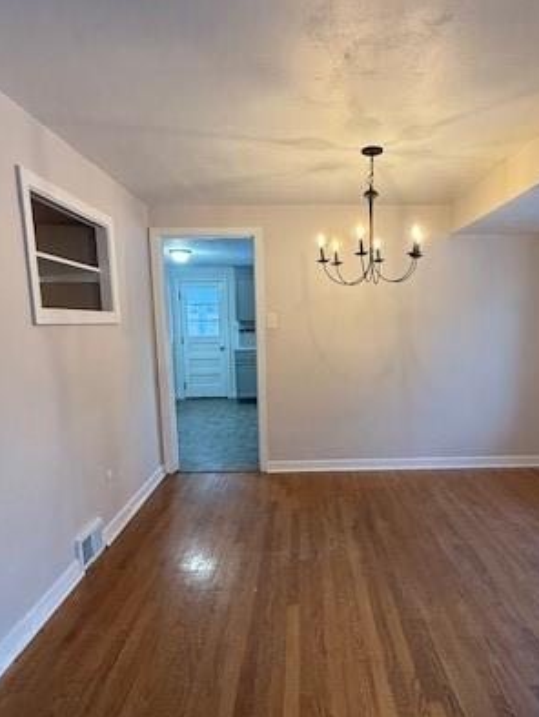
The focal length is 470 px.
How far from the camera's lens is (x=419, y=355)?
410cm

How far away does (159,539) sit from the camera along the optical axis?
9.86ft

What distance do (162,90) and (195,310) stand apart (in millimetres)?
5993

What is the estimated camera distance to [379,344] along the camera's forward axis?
411 cm

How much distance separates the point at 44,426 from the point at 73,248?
1387 mm

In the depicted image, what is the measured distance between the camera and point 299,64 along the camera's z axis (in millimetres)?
1879

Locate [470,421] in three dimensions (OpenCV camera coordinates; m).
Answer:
(1.85, 0.59, 4.12)

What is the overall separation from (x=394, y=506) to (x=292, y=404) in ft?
4.37

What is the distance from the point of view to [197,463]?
15.1ft

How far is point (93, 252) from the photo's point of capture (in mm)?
3350

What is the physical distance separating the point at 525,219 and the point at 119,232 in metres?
2.90

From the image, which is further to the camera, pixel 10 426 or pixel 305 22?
pixel 10 426

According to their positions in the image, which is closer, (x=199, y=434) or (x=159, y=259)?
(x=159, y=259)

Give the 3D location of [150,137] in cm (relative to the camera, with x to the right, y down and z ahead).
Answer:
(-60, -113, 266)

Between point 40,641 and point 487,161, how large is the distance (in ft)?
11.5

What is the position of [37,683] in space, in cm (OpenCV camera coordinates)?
(-89, 127, 181)

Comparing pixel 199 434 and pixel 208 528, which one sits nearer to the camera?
pixel 208 528

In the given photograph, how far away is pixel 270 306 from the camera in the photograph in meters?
4.15

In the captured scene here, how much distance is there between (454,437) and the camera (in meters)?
4.14

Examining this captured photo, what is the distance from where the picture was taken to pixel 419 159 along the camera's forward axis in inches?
114

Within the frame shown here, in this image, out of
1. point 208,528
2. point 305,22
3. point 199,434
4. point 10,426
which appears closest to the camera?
point 305,22

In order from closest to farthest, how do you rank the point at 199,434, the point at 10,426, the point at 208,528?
the point at 10,426, the point at 208,528, the point at 199,434

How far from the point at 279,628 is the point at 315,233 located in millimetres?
3087
